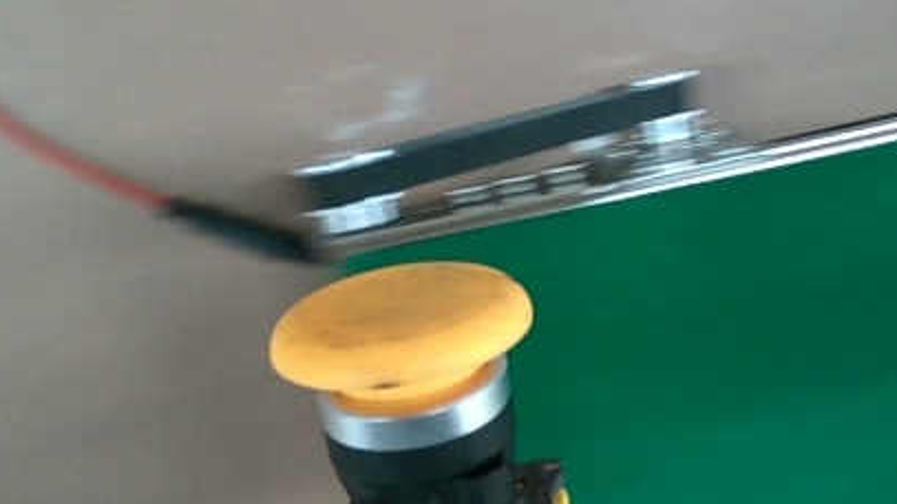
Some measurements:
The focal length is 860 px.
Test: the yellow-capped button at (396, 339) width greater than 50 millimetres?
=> No
